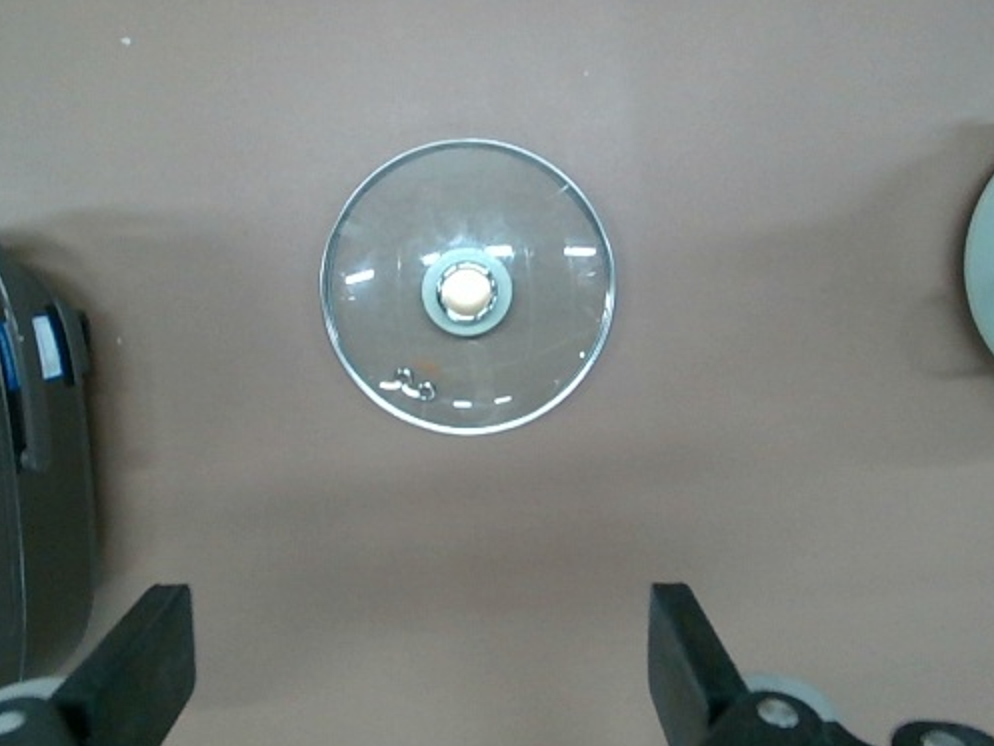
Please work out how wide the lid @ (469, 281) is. About 23.9 centimeters
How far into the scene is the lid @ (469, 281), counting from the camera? About 58.6 centimeters
